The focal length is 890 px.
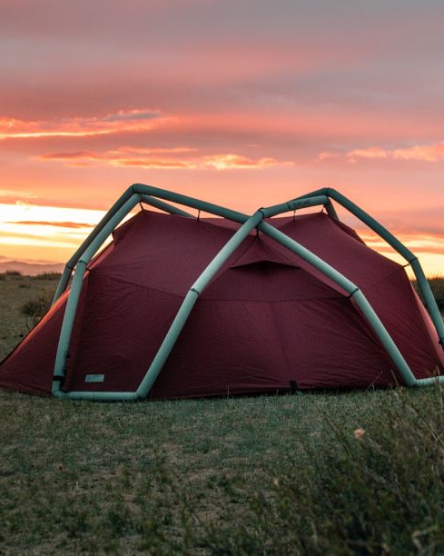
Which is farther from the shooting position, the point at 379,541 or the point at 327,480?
the point at 327,480

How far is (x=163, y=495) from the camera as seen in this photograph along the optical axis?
276 inches

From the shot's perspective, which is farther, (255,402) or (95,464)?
(255,402)

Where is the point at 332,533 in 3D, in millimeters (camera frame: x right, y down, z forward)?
(473, 1076, 3859)

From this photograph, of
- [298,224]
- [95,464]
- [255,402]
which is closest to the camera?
[95,464]

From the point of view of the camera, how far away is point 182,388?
11.1m

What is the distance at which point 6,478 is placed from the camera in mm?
7711

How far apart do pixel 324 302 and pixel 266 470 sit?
4.63m

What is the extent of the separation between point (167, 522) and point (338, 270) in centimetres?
648

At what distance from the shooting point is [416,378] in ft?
38.4

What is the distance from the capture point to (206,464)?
7.90 m

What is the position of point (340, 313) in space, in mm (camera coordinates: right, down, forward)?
(1541, 465, 11552)

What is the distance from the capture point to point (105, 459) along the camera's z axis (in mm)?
8208

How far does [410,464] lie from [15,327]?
16.1m

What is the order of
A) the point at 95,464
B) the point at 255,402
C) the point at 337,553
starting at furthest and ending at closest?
1. the point at 255,402
2. the point at 95,464
3. the point at 337,553

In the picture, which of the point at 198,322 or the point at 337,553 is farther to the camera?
the point at 198,322

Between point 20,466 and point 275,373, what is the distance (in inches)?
155

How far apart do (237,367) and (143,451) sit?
2.87 metres

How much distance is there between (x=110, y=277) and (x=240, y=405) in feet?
8.67

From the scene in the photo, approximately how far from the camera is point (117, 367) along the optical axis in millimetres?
11318

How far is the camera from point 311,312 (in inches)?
454

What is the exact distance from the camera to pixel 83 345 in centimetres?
1163

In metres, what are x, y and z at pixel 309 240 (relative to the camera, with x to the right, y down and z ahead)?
(1.22, -0.52, 12.47)
